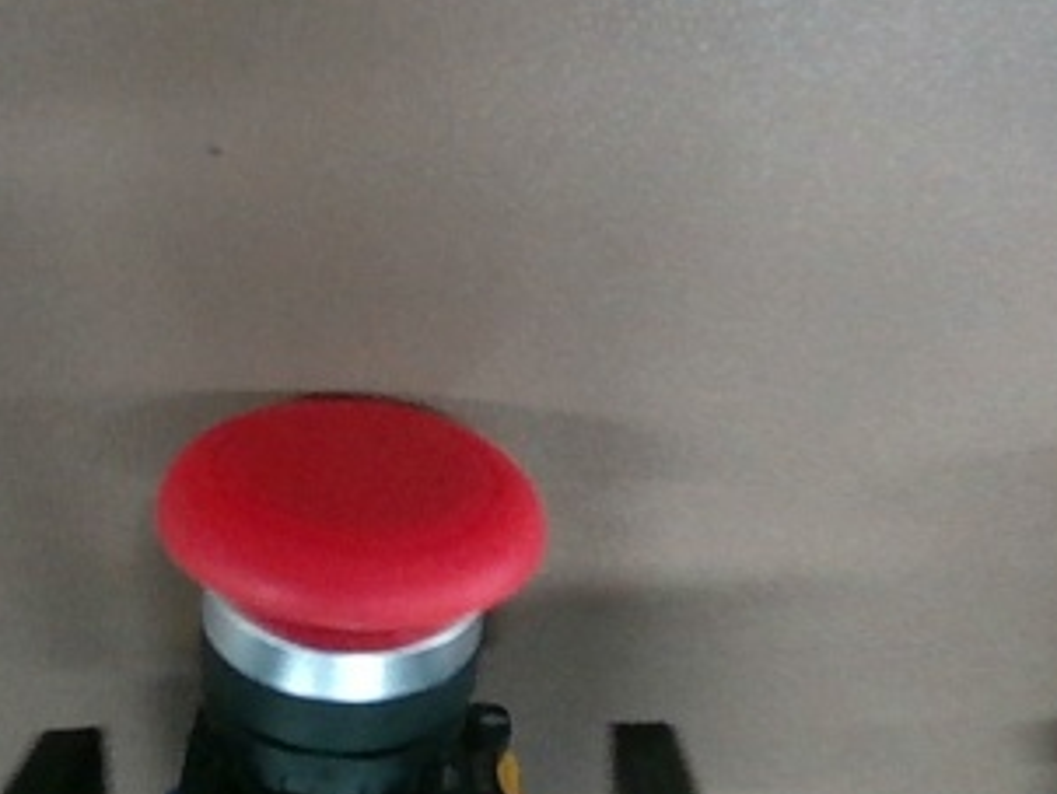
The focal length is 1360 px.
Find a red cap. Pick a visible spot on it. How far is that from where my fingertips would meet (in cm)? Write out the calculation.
Where the fingertips would meet: pixel (356, 785), depth ~ 16.4 cm
Red cap: pixel (355, 522), depth ~ 13.0 cm
Forward = object depth - fingertip depth = 13.0 - 16.4 = -3.4 cm
Right of the fingertips ~ 0.2 cm
Down from the fingertips ~ -3.8 cm
Distance = sqrt(forward**2 + right**2 + down**2) = sqrt((-3.4)**2 + 0.2**2 + (-3.8)**2) = 5.1 cm
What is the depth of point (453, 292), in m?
0.146
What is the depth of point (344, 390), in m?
0.149
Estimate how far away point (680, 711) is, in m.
0.164
